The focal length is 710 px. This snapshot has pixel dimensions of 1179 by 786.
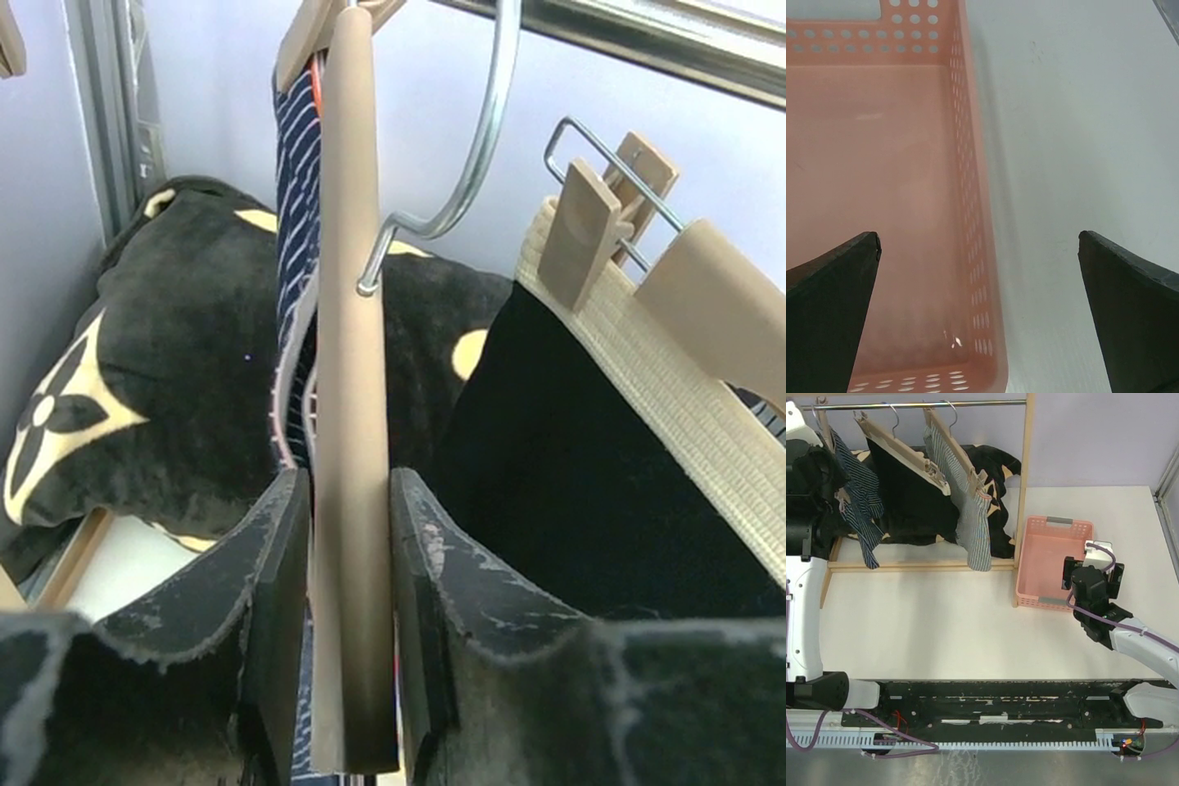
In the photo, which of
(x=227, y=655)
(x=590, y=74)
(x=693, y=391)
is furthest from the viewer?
(x=590, y=74)

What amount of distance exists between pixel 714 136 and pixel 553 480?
1.131ft

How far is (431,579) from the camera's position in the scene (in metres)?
0.093

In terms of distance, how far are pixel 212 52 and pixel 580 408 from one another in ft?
1.418

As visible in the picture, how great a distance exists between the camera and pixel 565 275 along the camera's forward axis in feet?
0.765

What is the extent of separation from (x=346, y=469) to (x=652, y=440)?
140 millimetres

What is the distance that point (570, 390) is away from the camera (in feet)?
0.853

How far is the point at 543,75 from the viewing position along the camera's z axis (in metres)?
0.492

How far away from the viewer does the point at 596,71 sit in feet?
1.576

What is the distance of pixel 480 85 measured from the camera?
50.5cm

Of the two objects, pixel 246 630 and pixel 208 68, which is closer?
pixel 246 630

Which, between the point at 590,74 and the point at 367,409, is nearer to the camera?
the point at 367,409

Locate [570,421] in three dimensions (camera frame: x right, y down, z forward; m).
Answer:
(0.065, 0.011, 0.264)

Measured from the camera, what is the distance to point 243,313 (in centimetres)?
50.5

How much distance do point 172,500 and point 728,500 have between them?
39.1 cm

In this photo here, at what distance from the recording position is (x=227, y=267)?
530mm

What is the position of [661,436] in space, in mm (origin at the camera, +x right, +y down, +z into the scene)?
(84, 14, 228)

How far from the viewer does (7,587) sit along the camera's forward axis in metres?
0.438

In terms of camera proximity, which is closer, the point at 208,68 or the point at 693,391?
the point at 693,391

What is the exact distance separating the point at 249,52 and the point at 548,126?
9.02 inches

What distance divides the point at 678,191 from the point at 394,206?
22.5cm

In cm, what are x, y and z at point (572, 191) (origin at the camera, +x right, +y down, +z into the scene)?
(5.2, -5.9, 20.8)

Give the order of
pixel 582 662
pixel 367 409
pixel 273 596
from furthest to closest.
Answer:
1. pixel 367 409
2. pixel 273 596
3. pixel 582 662
